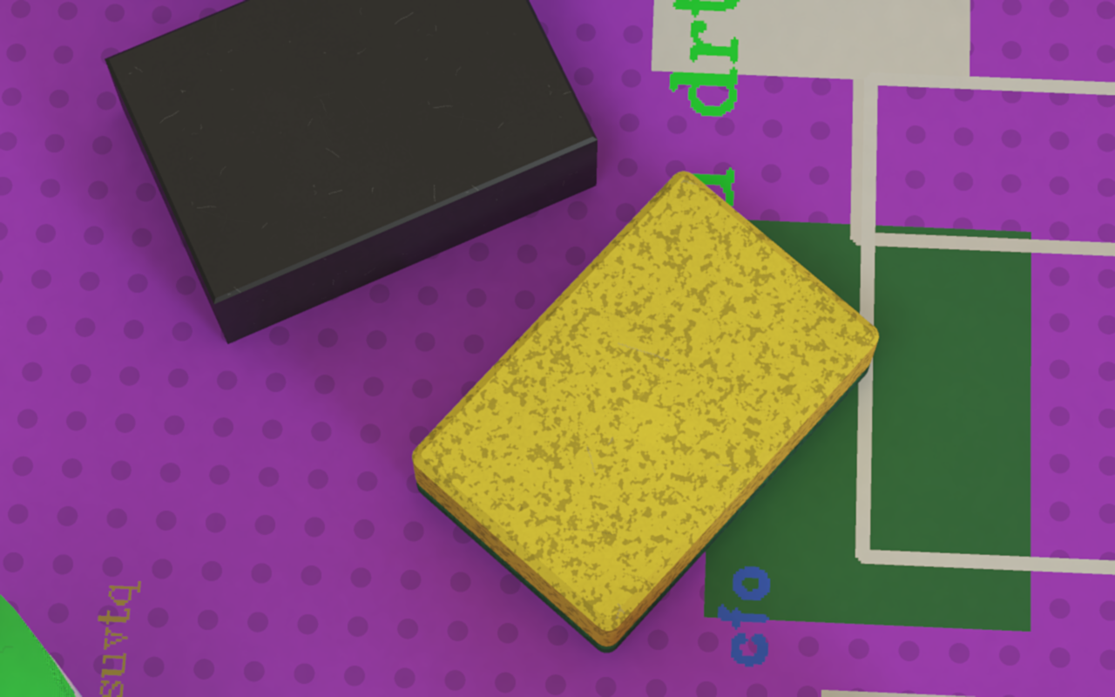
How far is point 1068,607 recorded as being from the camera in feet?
2.209

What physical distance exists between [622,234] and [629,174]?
0.110 ft

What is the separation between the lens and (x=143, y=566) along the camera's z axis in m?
0.676

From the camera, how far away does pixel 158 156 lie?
0.672 meters

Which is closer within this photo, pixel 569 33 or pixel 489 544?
pixel 489 544

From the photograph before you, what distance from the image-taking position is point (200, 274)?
665 millimetres

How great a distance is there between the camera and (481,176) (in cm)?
67.0

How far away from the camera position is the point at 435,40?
680mm

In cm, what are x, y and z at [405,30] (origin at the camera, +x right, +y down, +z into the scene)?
(-3.3, -6.8, 68.0)

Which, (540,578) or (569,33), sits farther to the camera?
(569,33)

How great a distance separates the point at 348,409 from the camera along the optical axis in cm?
68.7

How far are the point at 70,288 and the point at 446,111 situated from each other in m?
0.093

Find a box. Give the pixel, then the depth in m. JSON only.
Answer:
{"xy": [348, 140], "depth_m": 0.673}

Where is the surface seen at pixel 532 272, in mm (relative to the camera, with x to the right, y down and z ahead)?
(-5, -17, 696)

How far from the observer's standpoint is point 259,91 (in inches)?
26.62

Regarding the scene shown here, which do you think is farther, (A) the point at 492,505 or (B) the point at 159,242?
(B) the point at 159,242

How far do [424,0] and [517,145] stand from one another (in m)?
0.039
